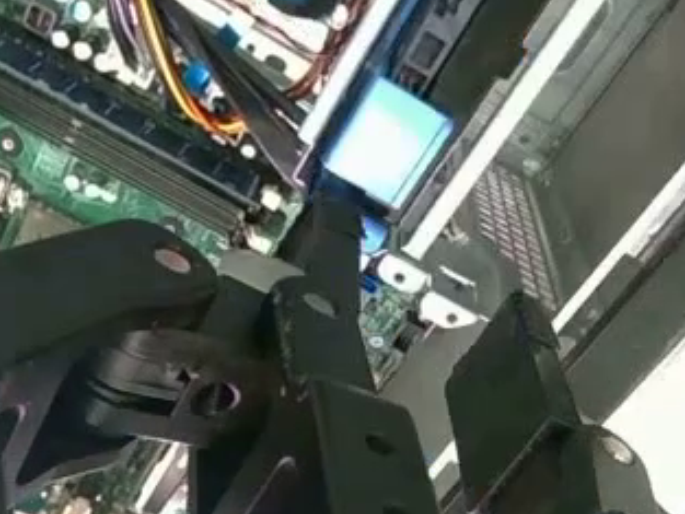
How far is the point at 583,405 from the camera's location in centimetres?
22.1

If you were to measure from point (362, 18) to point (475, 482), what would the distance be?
12.6 centimetres

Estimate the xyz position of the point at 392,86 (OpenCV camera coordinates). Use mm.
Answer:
(12, -39, 208)

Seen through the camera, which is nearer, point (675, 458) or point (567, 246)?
point (567, 246)

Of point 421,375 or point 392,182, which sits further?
point 421,375

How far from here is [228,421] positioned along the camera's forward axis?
108 millimetres

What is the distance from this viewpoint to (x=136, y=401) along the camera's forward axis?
0.103m

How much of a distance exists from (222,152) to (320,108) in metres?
0.144

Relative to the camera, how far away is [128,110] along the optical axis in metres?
0.352

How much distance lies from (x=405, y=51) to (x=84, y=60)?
0.181 m

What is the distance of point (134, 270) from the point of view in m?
0.103

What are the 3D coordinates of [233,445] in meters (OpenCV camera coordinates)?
(-0.014, 0.024, 0.108)

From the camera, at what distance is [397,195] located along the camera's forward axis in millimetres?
218

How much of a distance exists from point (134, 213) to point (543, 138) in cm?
17.8

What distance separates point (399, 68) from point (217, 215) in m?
0.178

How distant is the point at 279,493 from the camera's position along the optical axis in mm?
90

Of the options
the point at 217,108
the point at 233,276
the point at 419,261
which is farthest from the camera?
the point at 217,108

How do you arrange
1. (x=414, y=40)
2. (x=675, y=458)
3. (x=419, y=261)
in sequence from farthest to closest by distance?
(x=675, y=458) > (x=419, y=261) > (x=414, y=40)

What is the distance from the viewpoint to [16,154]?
37.6 cm

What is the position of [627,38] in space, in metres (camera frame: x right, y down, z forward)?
(0.112, -0.085, 0.347)

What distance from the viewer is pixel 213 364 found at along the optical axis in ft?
0.344

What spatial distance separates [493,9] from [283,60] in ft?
0.408

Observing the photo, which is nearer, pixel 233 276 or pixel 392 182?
pixel 233 276
